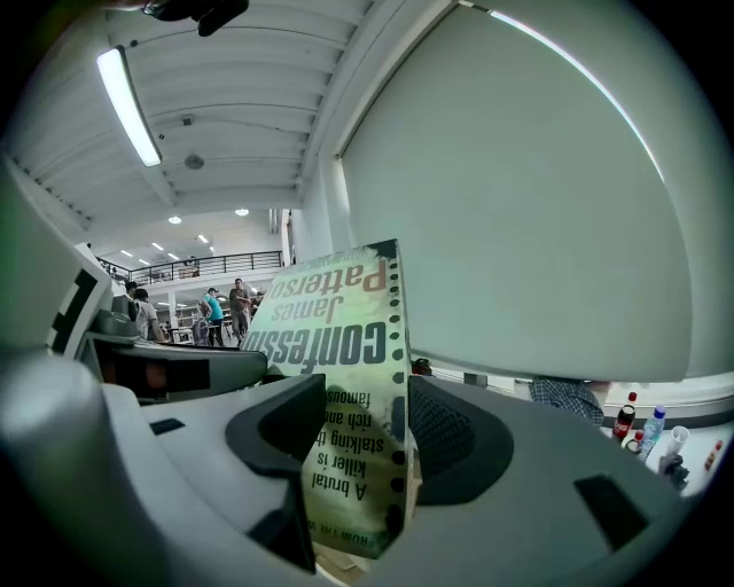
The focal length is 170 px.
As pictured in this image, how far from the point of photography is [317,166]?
1640mm

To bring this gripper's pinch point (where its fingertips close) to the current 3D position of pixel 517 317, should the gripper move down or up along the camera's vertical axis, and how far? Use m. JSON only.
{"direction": "down", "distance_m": 0.040}

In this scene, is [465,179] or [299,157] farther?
[299,157]

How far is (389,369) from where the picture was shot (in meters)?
0.10

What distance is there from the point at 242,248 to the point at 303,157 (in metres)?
5.32

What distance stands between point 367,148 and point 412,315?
1.32 metres

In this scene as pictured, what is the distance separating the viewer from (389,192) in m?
1.04

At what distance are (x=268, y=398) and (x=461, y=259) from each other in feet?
2.64

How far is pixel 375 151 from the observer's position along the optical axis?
3.534 feet

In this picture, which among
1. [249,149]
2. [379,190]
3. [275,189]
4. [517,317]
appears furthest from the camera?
[275,189]

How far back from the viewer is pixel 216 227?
5.01 m

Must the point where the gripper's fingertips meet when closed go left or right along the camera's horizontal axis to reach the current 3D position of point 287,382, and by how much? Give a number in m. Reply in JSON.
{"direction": "left", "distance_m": 0.031}

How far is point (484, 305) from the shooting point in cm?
62.1

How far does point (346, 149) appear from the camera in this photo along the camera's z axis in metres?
1.44

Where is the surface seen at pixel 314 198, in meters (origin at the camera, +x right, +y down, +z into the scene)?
(-0.562, -1.048, 1.792)

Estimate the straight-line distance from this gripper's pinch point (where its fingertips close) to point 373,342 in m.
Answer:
0.02

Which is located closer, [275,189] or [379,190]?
[379,190]

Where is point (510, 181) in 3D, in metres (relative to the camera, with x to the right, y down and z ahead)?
(0.515, -0.385, 0.438)

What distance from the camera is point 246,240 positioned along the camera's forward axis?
18.303 feet

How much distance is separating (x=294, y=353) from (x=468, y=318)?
0.77 m

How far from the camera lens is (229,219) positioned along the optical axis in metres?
5.25

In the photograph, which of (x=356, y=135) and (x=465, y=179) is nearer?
(x=465, y=179)

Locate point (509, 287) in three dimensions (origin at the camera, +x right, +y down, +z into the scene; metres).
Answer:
(0.527, -0.014, 0.519)

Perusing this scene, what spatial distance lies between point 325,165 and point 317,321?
1943mm

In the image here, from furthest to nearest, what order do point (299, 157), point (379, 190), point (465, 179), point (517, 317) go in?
point (299, 157) > point (379, 190) > point (465, 179) > point (517, 317)

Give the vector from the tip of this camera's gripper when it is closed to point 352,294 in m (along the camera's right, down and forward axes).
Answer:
(-0.002, -0.051, 0.026)

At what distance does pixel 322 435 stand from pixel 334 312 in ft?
0.28
